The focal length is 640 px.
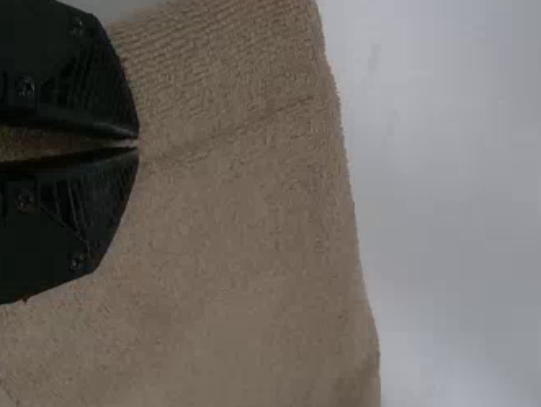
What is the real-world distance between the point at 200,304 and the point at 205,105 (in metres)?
0.090

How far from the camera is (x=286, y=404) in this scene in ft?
1.163

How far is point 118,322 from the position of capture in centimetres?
25.9

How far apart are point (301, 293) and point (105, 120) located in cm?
15.8

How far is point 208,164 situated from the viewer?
24.9 cm

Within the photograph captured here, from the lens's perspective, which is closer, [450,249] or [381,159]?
[381,159]

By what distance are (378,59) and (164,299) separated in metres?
0.145

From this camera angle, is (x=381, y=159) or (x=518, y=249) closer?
(x=381, y=159)

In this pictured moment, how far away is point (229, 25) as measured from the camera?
224mm

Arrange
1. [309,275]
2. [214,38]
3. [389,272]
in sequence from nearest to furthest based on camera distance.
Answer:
[214,38], [309,275], [389,272]

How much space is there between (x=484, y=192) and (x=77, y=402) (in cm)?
27.5

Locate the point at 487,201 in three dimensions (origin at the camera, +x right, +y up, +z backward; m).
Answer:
(0.147, 0.001, -0.422)

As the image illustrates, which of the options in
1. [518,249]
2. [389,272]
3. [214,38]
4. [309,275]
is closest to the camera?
[214,38]

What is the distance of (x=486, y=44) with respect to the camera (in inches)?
13.54

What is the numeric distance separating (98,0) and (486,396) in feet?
1.639

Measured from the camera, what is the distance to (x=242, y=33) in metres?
0.228

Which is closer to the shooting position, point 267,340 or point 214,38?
point 214,38

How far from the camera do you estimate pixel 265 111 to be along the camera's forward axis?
0.249 metres

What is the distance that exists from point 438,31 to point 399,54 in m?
0.028

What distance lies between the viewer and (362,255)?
36.6 cm

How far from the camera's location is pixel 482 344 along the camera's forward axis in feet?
1.704

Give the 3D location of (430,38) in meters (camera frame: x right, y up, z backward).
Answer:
(0.081, 0.084, -0.314)

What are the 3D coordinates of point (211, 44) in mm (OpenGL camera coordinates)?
(-20, 55, -223)
